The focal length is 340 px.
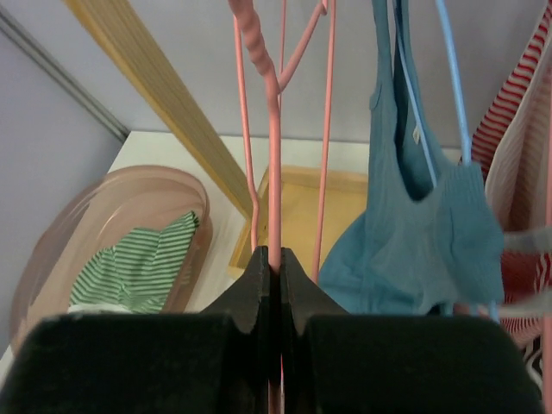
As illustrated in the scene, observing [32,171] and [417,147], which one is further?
[32,171]

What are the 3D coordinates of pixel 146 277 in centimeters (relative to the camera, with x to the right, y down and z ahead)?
(-24.5, 12.2, 61.8)

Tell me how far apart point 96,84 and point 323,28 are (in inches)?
23.08

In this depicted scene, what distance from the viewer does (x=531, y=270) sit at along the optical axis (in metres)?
0.363

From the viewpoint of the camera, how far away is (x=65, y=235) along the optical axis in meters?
0.705

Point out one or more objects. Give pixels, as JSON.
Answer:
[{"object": "bare pink hanger", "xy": [272, 172]}]

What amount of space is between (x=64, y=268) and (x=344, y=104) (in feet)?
2.173

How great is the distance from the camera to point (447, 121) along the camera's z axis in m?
0.589

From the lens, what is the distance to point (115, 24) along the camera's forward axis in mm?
291

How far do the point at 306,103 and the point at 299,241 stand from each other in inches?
10.40

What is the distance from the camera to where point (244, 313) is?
3.09 inches

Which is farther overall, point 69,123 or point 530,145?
point 69,123

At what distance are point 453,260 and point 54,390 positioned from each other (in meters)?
0.164

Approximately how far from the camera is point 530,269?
0.364 metres

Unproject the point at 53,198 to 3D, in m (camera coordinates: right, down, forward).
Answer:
(-0.559, -0.029, 0.825)

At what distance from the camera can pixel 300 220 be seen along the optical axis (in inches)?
26.06

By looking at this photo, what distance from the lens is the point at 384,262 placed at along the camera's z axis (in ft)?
1.343

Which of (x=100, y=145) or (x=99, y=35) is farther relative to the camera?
(x=100, y=145)
